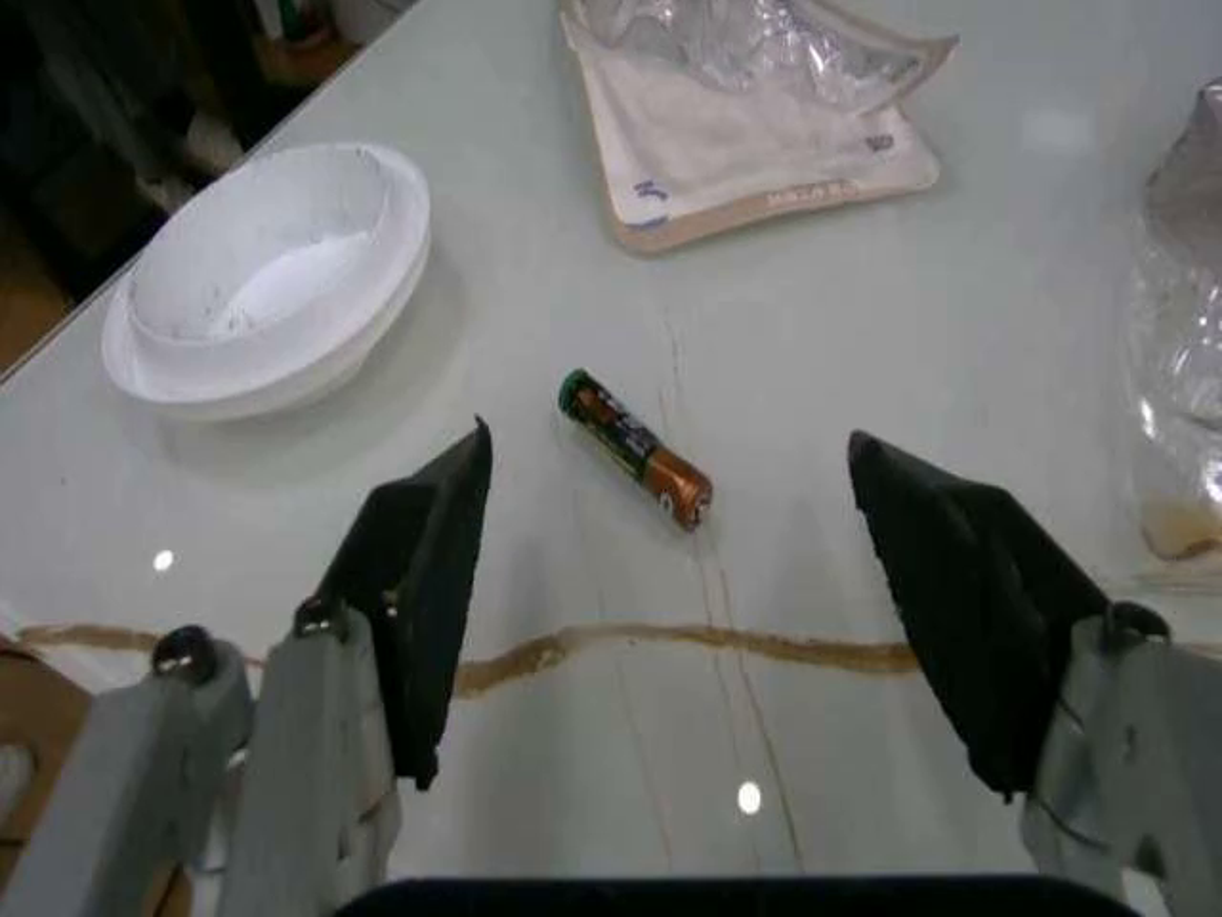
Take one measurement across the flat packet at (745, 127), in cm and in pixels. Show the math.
True size ≈ 10.8 cm
Opposite edges: (592, 127), (913, 127)
Apparent size = 913 − 592 = 321 px
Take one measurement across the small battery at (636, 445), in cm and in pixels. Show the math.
True size ≈ 4.4 cm
Opposite edges: (565, 377), (705, 512)
Apparent size = √((705 − 565)² + (512 − 377)²) = 194 px
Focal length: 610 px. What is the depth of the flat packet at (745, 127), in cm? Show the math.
Distance from the camera = focal length × true size ÷ apparent size = 610 × 10.8 ÷ 321 = 20.5 cm
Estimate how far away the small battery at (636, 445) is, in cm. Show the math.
Distance from the camera = focal length × true size ÷ apparent size = 610 × 4.4 ÷ 194 = 13.8 cm
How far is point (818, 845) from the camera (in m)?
0.10
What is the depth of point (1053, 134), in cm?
19.6
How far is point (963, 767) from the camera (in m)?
0.10
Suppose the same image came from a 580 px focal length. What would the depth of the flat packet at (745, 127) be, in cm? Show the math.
Distance from the camera = focal length × true size ÷ apparent size = 580 × 10.8 ÷ 321 = 19.5 cm
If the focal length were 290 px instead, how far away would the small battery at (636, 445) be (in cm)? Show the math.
Distance from the camera = focal length × true size ÷ apparent size = 290 × 4.4 ÷ 194 = 6.6 cm
